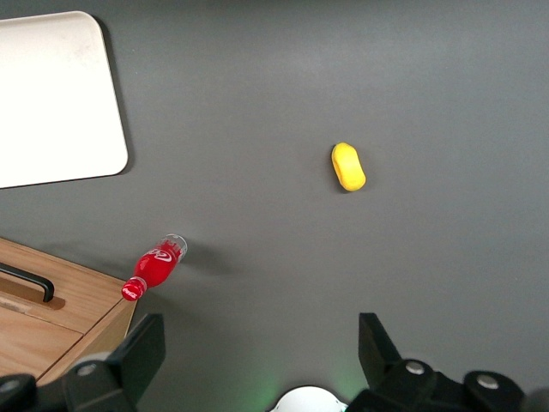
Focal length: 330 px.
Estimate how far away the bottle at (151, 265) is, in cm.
51.0
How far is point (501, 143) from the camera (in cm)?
59.1
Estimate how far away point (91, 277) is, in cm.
60.5
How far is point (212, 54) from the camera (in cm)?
55.3
